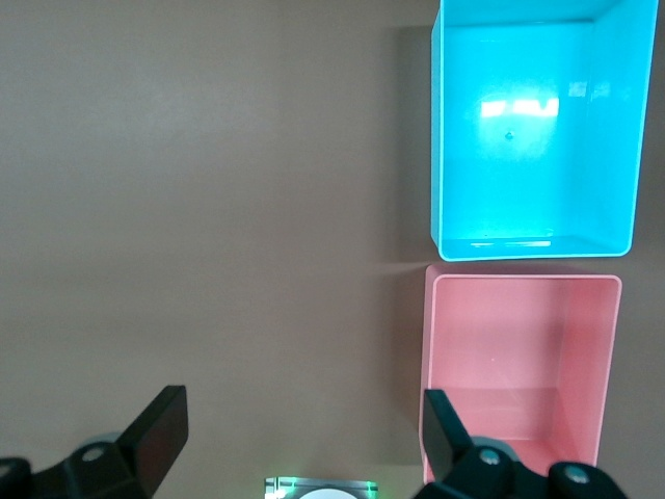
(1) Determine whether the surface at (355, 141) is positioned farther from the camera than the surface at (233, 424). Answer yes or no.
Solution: no
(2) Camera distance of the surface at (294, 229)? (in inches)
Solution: ~24.2 inches
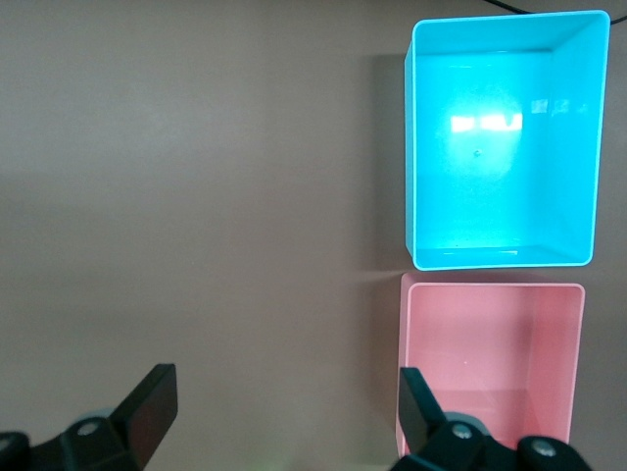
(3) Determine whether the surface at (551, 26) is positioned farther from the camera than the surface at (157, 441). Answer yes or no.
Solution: yes
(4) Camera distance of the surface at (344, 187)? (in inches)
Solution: ~23.9 inches
